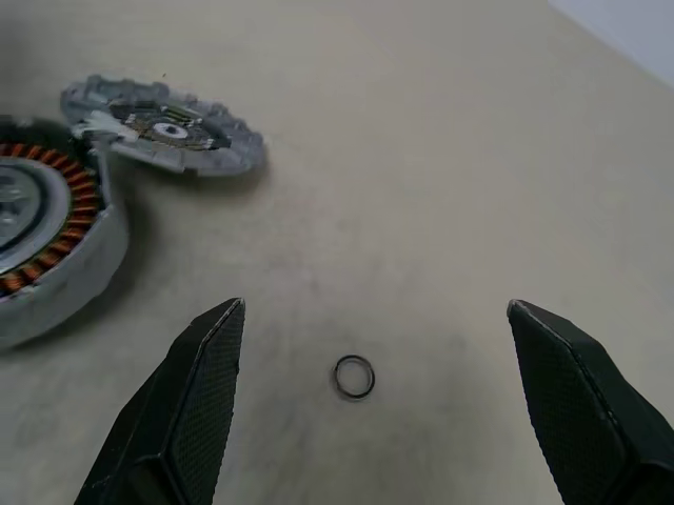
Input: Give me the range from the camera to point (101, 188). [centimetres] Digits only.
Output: 14.2
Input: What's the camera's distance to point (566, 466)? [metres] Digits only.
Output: 0.076
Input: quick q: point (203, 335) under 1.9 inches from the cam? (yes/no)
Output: No
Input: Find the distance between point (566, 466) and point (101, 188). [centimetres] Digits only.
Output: 15.2
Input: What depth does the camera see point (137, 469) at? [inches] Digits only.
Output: 2.3
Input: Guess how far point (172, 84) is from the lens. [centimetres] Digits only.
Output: 20.9
